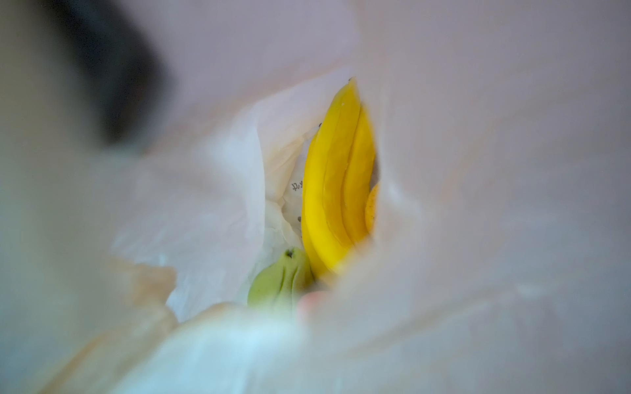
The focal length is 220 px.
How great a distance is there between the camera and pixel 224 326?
0.080m

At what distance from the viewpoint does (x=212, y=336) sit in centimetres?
7.7

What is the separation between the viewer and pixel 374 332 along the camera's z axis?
0.085 m

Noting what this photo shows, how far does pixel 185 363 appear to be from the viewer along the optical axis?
68mm

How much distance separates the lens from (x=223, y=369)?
0.239 ft

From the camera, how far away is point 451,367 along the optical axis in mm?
81

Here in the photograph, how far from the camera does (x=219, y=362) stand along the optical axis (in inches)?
2.83
